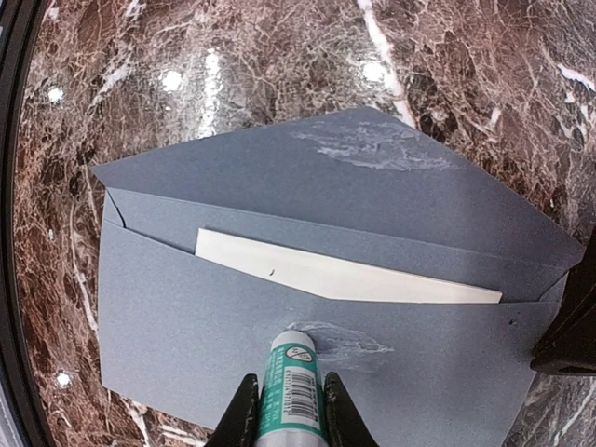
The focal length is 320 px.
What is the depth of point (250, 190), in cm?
11.7
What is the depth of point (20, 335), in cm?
15.4
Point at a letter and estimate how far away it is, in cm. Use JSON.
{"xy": [326, 275], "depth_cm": 12.1}
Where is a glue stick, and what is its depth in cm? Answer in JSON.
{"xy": [291, 380], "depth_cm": 8.4}
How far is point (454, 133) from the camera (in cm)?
11.2
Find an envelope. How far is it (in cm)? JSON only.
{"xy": [177, 307], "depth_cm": 13.2}
